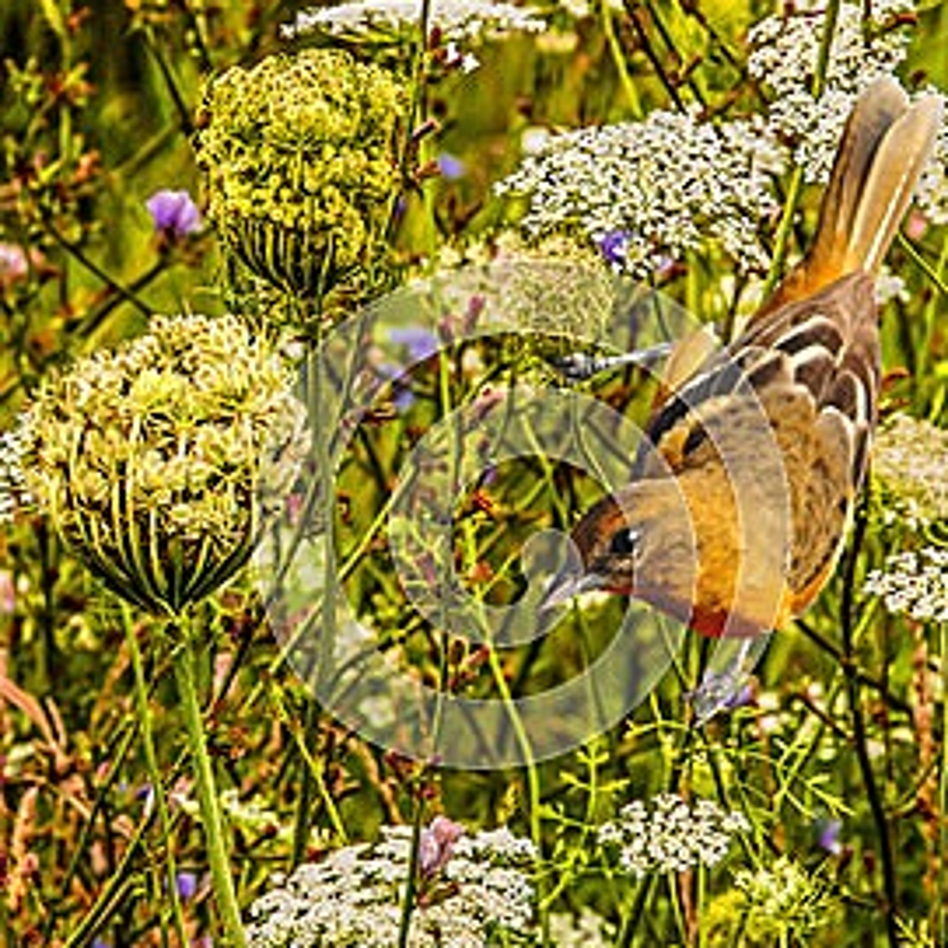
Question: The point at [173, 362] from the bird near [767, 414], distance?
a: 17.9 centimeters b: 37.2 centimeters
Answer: a

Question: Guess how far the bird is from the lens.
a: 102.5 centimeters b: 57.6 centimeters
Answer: a

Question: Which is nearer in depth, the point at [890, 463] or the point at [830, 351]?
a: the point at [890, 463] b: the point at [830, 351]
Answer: b

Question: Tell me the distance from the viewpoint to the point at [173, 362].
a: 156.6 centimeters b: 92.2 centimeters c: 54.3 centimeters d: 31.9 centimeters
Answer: b

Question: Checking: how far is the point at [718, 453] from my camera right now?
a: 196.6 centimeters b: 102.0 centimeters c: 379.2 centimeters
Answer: b

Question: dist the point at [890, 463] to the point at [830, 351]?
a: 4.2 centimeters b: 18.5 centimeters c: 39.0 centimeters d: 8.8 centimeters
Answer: b

